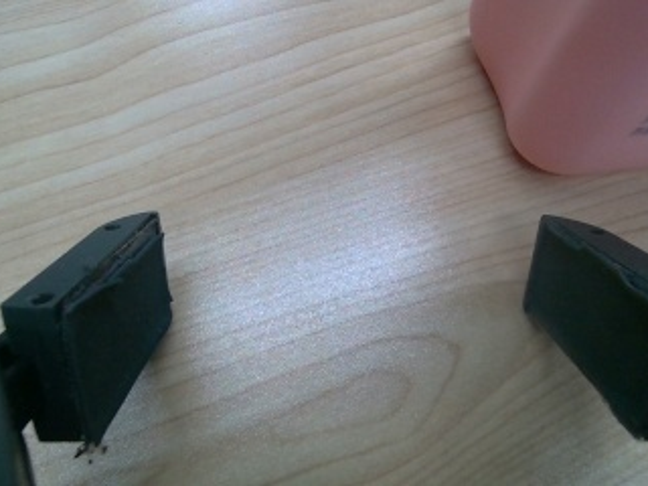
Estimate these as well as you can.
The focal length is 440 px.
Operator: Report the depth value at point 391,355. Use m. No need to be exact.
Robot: Around 0.10 m.
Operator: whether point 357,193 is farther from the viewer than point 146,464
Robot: Yes.
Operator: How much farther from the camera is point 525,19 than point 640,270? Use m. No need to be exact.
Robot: Around 0.04 m.
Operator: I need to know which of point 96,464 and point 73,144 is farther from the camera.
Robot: Point 73,144.
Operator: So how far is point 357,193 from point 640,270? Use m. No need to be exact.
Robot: Around 0.06 m.
